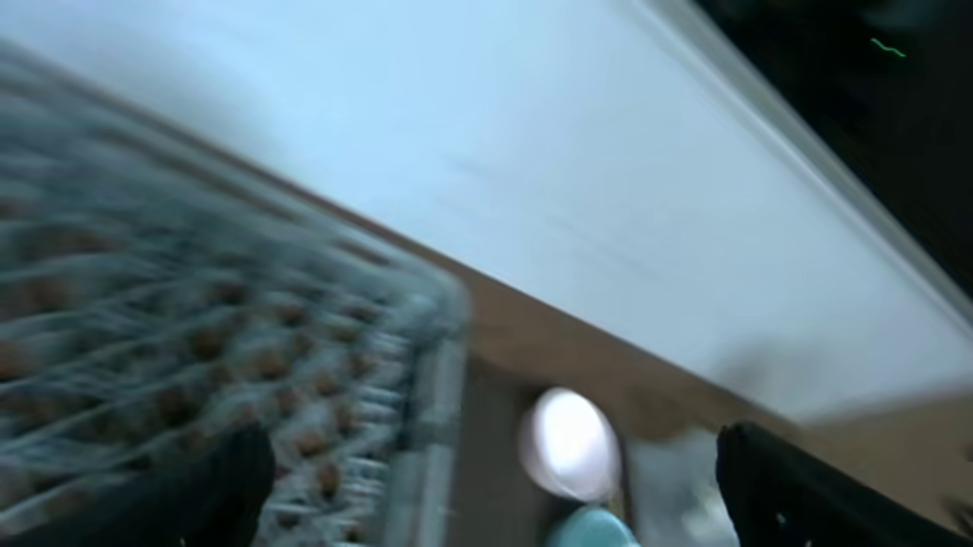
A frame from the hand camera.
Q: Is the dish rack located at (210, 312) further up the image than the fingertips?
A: Yes.
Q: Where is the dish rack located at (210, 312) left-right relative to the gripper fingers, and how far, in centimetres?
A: About 23.6 centimetres left, I think.
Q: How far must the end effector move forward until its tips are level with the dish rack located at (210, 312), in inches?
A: Something like 11.3 inches.
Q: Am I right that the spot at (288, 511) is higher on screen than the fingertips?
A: No.
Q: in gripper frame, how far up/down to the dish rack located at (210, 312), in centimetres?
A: You'd move 13.9 centimetres down.
